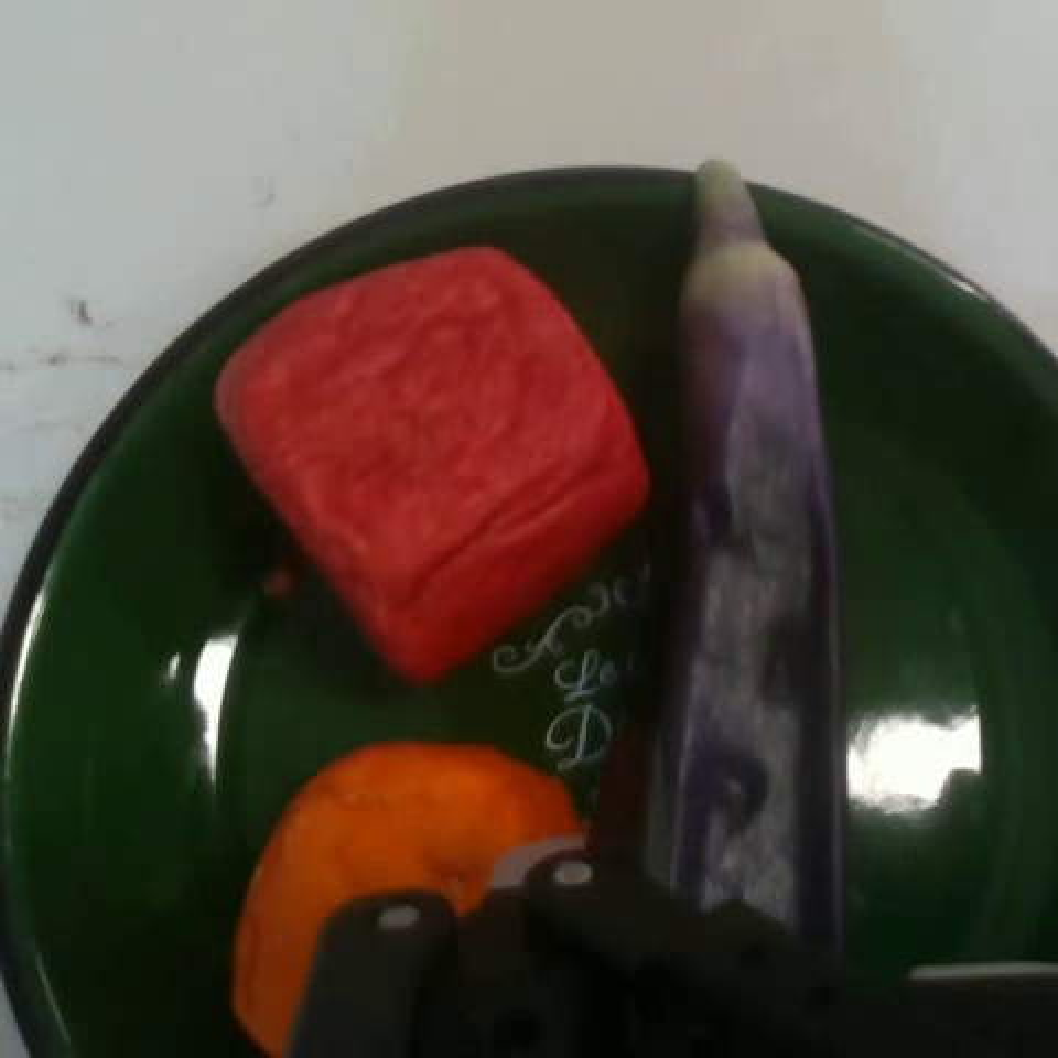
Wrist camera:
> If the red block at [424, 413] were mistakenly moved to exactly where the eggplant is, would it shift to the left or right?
right
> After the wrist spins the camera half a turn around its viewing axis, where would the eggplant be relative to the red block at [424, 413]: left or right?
left
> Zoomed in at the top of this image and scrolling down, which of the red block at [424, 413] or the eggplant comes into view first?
the red block
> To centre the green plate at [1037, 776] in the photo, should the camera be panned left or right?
right
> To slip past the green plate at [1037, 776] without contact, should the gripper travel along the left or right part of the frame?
left
